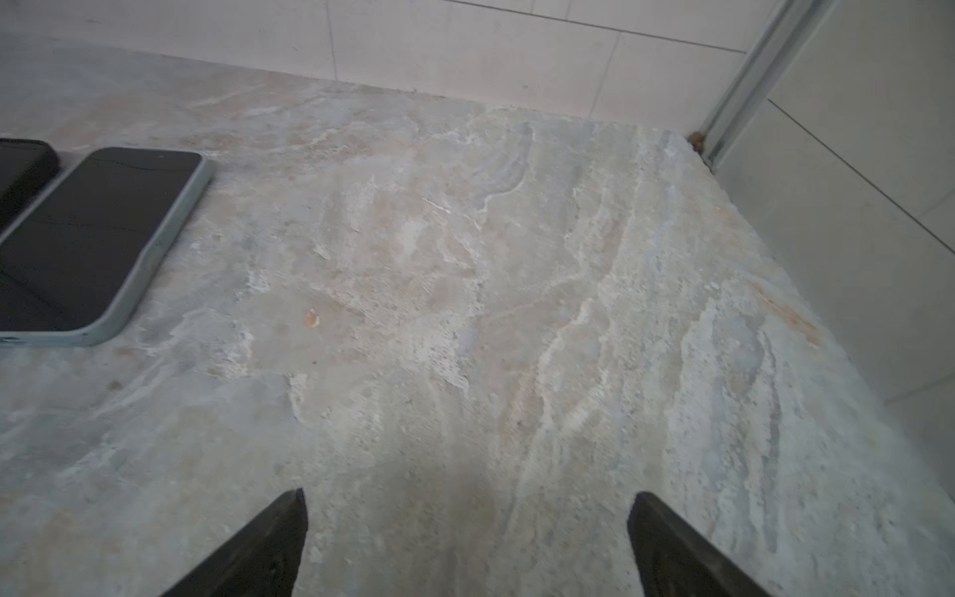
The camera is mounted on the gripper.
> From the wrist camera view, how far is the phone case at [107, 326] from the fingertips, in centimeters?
~19.1 centimeters
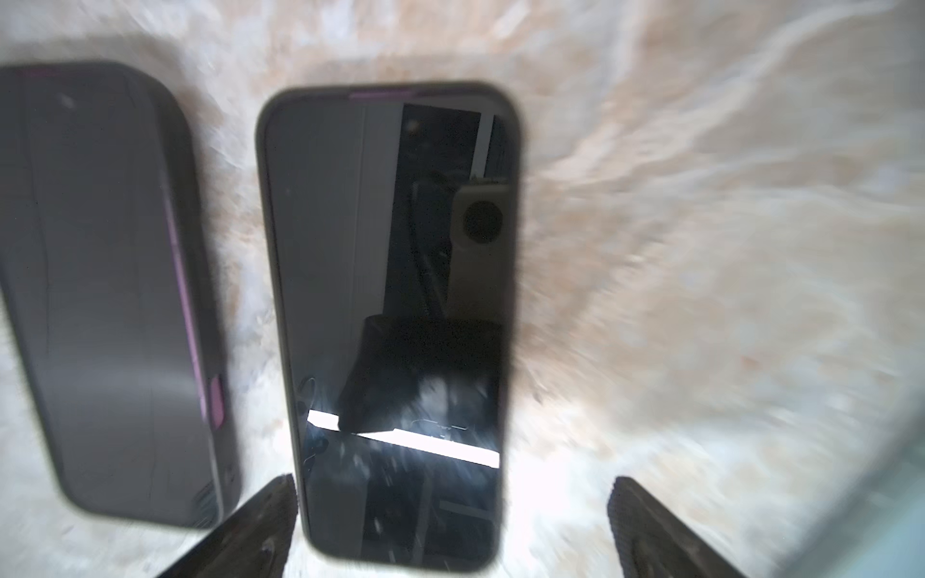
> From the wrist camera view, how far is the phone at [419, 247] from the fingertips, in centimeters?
~6.9 centimeters
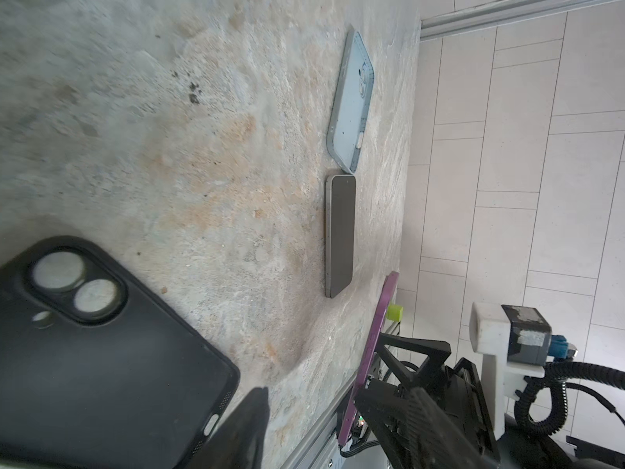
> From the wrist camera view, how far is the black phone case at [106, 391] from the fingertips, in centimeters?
~12.5 centimeters
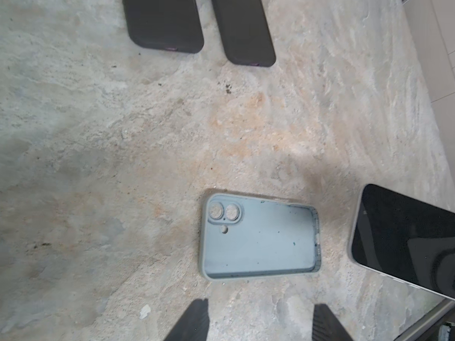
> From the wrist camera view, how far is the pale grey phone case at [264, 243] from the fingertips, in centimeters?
~17.7 centimeters
